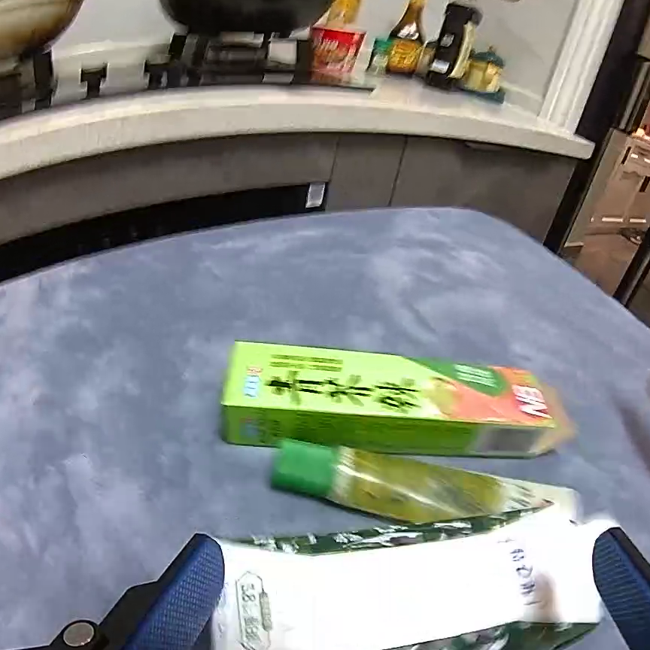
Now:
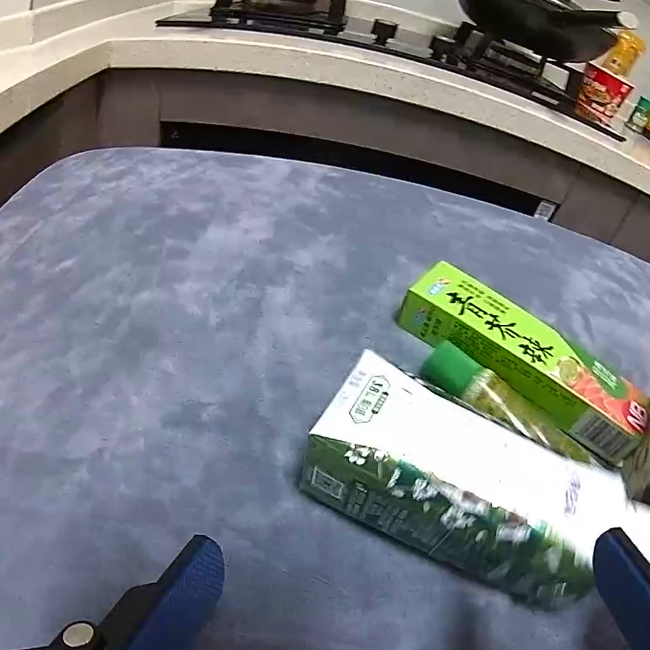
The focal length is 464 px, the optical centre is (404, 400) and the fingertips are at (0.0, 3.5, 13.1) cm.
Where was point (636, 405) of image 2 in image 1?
[524, 388]
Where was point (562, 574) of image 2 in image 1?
[549, 642]
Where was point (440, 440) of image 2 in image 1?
[356, 605]
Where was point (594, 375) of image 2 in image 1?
[465, 383]
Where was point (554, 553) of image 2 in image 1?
[539, 633]
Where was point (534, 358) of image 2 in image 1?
[400, 406]
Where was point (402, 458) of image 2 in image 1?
out of view
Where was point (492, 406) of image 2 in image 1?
[371, 493]
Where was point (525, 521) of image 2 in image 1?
[496, 630]
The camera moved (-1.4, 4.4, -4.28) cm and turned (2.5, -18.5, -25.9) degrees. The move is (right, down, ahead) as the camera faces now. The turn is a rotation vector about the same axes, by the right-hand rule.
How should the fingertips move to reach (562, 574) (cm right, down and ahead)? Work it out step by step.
Match in image 1: (549, 642)
Lens distortion: too large to triangulate
Depth by eye ≈ 15.3 cm
Right of the camera ≈ 5.7 cm
Down from the camera ≈ 6.3 cm
Offset = (right, down, depth) - fingertips = (5.7, 6.3, 15.3) - (0.0, 3.5, 13.1) = (5.7, 2.8, 2.2) cm
Would the fingertips close on that exact spot? no
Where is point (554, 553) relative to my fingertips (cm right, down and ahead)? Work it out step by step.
Match in image 1: (539, 633)
Lens distortion: too large to triangulate
Depth by eye ≈ 14.9 cm
Right of the camera ≈ 5.2 cm
Down from the camera ≈ 5.3 cm
Offset = (right, down, depth) - fingertips = (5.2, 5.3, 14.9) - (0.0, 3.5, 13.1) = (5.2, 1.8, 1.8) cm
Would the fingertips close on that exact spot? no
